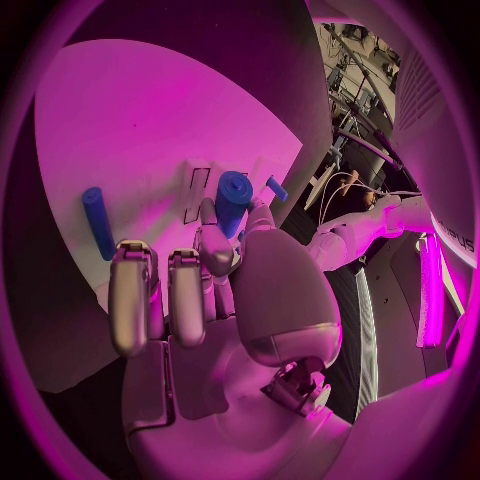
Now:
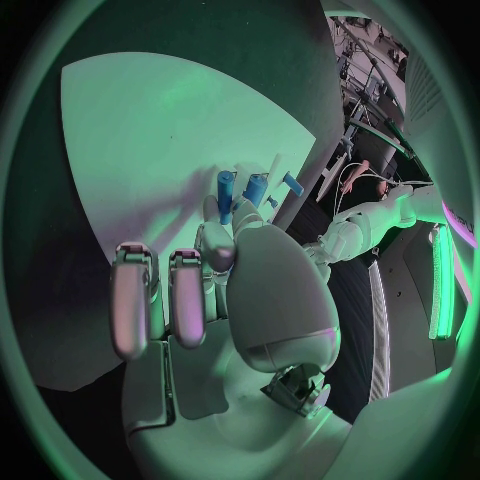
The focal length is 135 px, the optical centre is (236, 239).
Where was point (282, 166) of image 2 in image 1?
[265, 169]
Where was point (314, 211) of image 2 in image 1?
[302, 219]
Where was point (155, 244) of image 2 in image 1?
hidden
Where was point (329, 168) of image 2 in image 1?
[317, 177]
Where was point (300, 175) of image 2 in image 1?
[286, 181]
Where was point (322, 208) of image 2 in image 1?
[310, 216]
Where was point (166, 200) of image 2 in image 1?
[139, 200]
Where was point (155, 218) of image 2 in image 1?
[128, 218]
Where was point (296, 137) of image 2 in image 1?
[281, 142]
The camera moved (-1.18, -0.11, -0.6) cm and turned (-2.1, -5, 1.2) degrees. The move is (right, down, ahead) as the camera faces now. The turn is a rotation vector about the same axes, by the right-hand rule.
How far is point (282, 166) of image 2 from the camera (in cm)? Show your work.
Match in image 1: (265, 169)
Lens distortion: too large to triangulate
Depth ≈ 20.7 cm
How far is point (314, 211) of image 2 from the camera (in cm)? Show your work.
Match in image 1: (302, 219)
Lens distortion: too large to triangulate
Depth ≈ 200.4 cm
